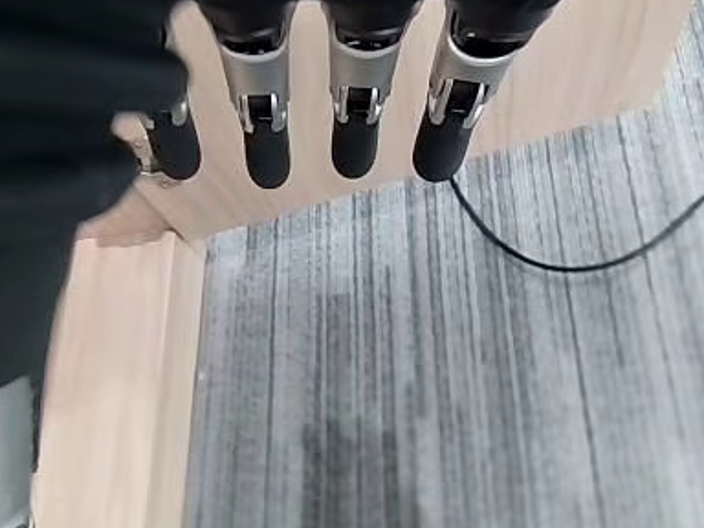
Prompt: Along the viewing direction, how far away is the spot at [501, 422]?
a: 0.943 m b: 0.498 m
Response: b

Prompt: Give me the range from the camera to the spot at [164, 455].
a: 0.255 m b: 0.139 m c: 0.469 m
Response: c

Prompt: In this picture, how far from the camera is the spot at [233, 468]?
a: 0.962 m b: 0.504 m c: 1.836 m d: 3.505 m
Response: b

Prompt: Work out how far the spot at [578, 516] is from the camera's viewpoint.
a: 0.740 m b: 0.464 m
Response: b

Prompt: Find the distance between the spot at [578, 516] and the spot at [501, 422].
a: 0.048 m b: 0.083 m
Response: b

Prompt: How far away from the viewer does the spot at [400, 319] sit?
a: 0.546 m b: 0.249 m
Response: a

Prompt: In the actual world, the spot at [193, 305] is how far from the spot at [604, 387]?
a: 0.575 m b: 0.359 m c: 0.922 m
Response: b

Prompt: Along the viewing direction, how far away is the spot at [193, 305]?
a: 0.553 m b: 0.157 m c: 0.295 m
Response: a

